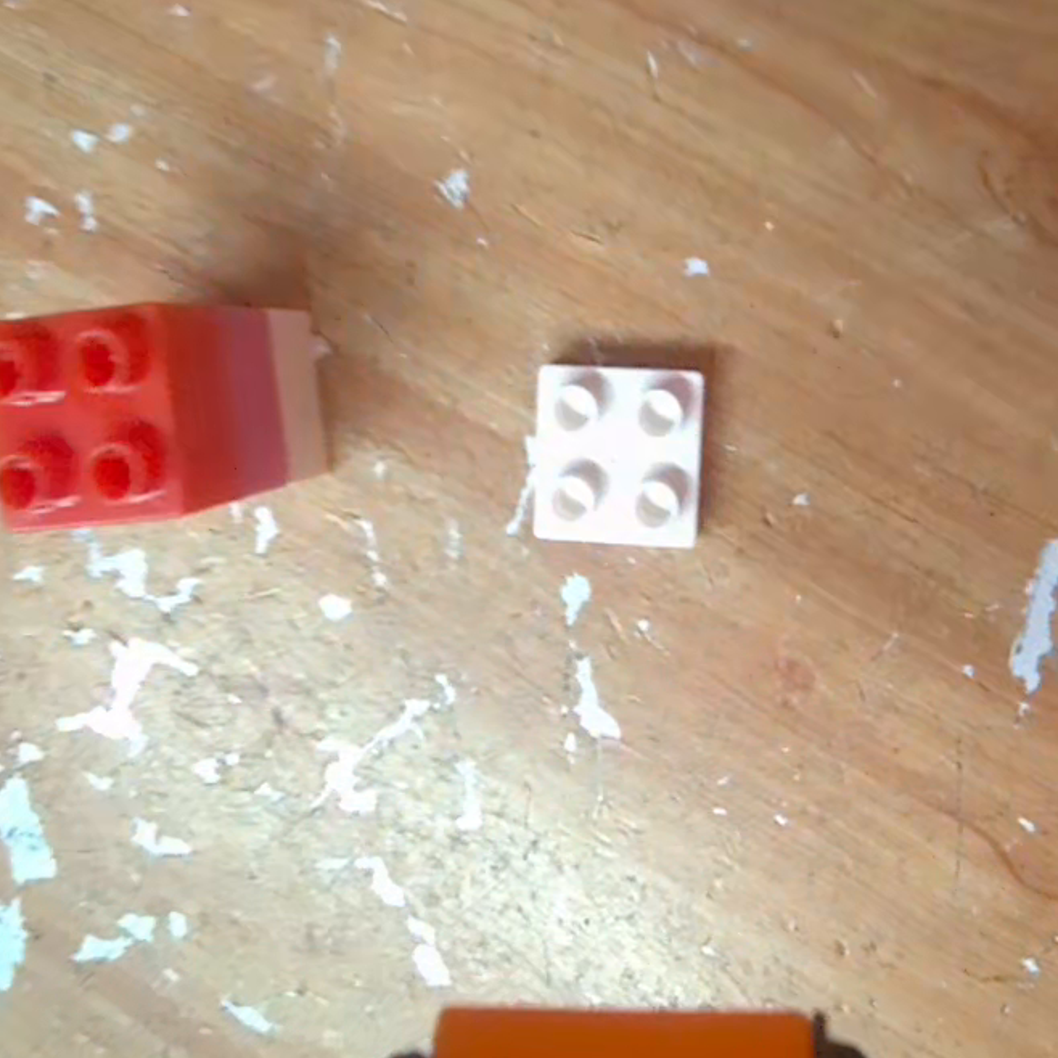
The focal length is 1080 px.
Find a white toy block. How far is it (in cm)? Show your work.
Position in the image: (618, 420)
Edges: (533, 452), (700, 460)
Apparent size = √((700 - 533)² + (460 - 452)²) = 167 px
Physical size ≈ 3.2 cm
Distance = focal length · physical size / apparent size = 1080 · 3.2 / 167 = 20.7 cm
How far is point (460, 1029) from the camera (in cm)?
8.9
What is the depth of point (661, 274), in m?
0.213
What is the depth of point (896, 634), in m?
0.213
